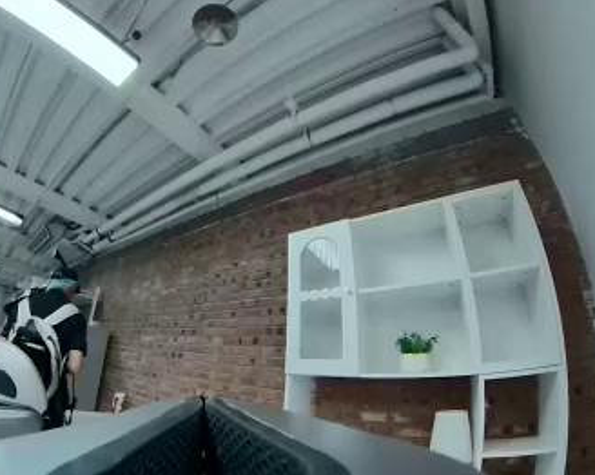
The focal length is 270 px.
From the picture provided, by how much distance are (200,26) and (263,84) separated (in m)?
0.764

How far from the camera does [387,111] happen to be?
1.463 m

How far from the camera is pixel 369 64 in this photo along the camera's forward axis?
1.623m

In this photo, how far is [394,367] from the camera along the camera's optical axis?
113.4 centimetres

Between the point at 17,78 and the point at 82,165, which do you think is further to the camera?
the point at 82,165

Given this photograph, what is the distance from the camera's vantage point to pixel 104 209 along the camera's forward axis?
2.736m

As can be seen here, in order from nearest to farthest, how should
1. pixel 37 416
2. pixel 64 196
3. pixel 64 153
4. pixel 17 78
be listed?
1. pixel 37 416
2. pixel 17 78
3. pixel 64 153
4. pixel 64 196

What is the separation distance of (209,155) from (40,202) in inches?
90.09

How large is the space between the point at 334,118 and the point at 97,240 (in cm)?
284.6

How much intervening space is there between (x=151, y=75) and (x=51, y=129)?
113.8cm

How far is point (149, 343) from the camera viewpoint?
1.942m

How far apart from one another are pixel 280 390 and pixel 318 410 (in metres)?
0.237

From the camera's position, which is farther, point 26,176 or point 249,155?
point 26,176

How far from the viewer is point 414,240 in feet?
4.393

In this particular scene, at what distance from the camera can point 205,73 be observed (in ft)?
5.139

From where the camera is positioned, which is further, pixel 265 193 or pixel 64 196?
pixel 64 196

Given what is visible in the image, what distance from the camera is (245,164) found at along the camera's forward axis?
1.813m

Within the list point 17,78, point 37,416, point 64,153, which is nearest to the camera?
point 37,416

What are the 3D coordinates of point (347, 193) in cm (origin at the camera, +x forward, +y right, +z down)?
(172.1, 30.4, -26.7)

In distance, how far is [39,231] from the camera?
287.0 cm

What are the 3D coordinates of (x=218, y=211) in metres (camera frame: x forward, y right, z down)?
(2.239, -0.649, -0.230)

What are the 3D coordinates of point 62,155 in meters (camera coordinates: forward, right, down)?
(1.909, -2.114, -0.860)

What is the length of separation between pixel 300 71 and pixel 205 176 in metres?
0.977
